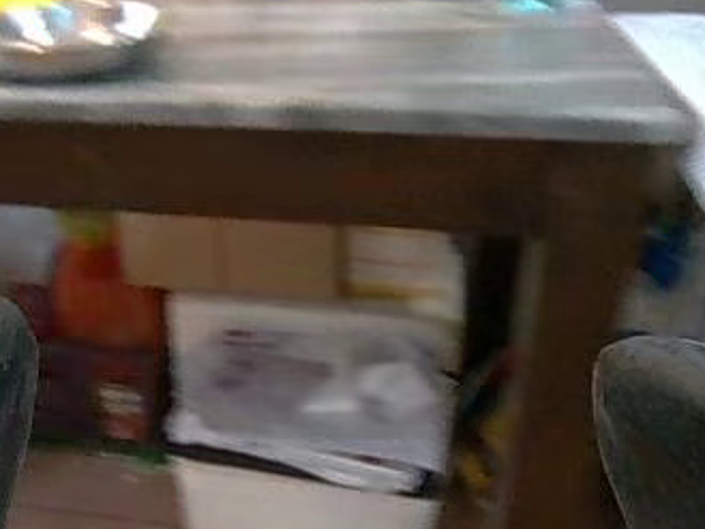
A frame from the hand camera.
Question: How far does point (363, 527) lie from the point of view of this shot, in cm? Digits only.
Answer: 98.9

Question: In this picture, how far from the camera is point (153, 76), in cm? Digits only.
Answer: 59.1

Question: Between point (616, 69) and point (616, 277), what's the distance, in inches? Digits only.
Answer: 5.7

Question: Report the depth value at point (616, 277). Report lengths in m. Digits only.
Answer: 0.590

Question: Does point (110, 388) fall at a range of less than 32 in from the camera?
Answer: No

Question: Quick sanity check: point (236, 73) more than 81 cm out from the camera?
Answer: No

